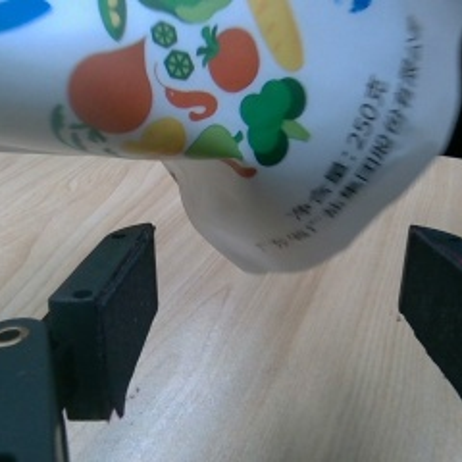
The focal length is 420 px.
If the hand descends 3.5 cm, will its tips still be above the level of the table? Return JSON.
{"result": true}

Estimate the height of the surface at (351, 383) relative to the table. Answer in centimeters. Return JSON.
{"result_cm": 0.0}

